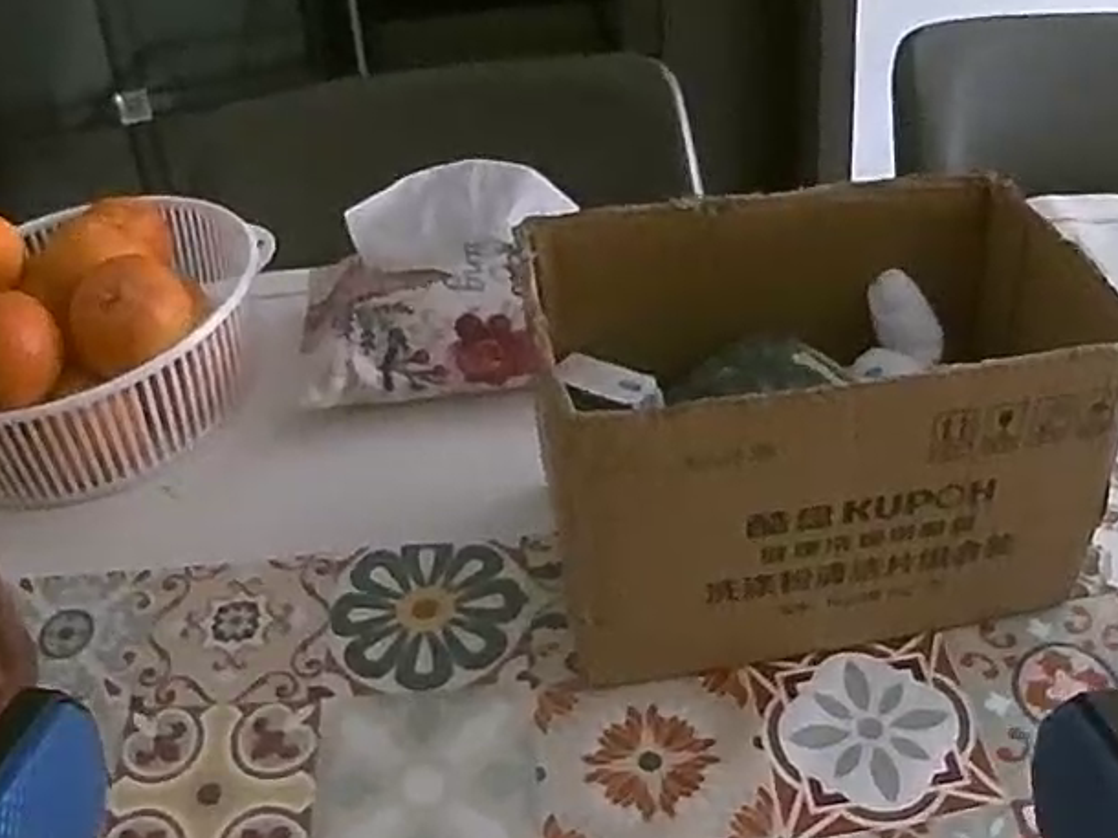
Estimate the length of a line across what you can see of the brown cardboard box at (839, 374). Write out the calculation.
True span ≈ 20.7 cm
Opposite edges: (811, 192), (880, 639)
Span in the image = sqrt((880 - 811)^2 + (639 - 192)^2) = 452 px
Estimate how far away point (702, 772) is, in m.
0.434
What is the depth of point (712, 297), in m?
0.532
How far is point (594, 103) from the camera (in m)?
0.785
